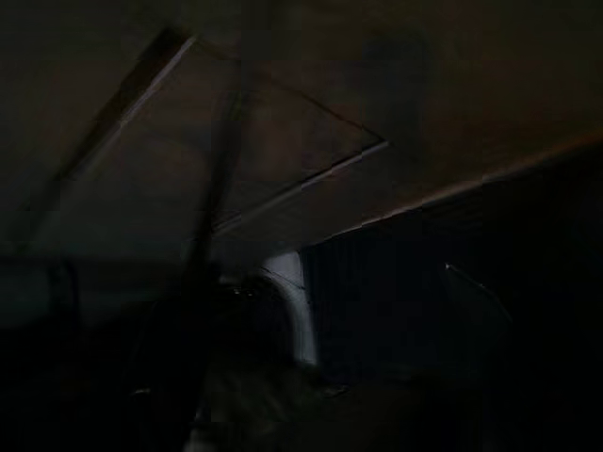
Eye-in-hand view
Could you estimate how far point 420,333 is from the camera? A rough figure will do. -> Around 70 centimeters.
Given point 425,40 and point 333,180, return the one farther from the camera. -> Point 333,180 is the farther one.
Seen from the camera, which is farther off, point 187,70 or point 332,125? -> point 332,125
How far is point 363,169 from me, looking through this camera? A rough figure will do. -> Maybe 45 centimeters.
